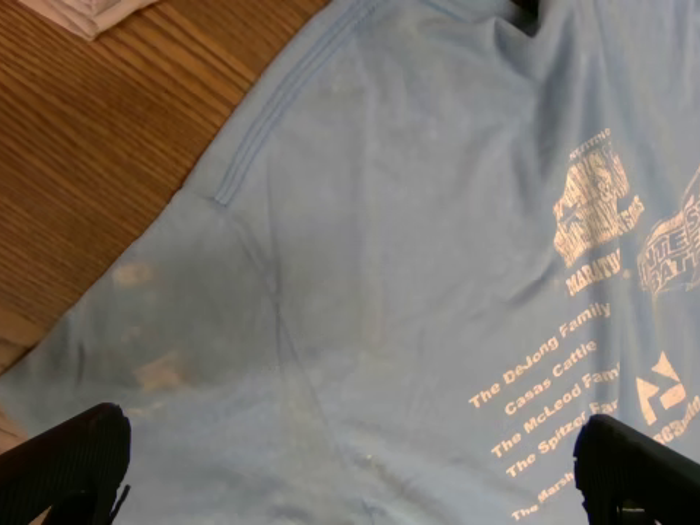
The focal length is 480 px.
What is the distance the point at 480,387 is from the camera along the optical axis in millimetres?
292

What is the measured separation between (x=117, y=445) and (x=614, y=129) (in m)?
0.31

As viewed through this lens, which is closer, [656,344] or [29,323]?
[29,323]

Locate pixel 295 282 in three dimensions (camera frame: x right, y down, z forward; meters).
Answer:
(-0.029, 0.011, 0.255)

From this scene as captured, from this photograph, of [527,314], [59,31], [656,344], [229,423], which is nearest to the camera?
[59,31]

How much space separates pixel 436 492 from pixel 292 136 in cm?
23.1

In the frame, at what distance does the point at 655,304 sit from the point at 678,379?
6.3 cm

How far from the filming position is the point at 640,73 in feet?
0.95

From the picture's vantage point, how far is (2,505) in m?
0.06

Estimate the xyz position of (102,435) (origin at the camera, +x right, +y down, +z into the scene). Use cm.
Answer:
(-4.6, 3.2, 8.7)

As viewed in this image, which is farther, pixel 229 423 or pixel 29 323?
pixel 229 423

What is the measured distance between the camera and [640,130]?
294mm

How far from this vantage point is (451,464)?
295 mm

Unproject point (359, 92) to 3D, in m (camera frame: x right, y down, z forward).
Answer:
(0.005, -0.089, 0.249)

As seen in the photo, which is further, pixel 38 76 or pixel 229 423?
pixel 229 423

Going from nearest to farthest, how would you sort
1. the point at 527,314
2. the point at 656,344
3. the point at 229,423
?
the point at 229,423 → the point at 527,314 → the point at 656,344

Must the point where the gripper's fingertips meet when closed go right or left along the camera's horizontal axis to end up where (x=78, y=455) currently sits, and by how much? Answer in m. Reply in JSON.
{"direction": "left", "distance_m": 0.046}

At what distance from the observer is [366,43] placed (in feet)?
0.81

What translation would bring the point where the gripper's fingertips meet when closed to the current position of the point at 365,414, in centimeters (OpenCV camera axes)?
(0.9, 5.5, 18.1)

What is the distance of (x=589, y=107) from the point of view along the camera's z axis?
0.28m

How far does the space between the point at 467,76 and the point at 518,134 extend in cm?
4.6

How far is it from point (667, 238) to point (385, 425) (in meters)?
0.22

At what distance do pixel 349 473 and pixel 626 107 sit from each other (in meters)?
0.28

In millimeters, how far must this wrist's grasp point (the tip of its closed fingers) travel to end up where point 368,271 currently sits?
172

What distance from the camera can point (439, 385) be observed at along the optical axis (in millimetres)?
285

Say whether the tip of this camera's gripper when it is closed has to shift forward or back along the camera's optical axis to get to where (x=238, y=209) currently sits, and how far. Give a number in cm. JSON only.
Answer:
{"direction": "forward", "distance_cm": 14.7}

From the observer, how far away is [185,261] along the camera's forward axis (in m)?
0.24
